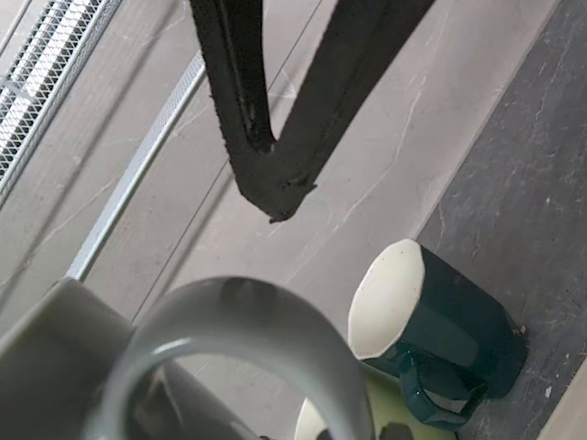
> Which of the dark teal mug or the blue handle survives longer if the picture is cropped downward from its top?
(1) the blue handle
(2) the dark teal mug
(1) the blue handle
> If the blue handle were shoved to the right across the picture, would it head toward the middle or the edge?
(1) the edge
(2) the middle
(1) the edge
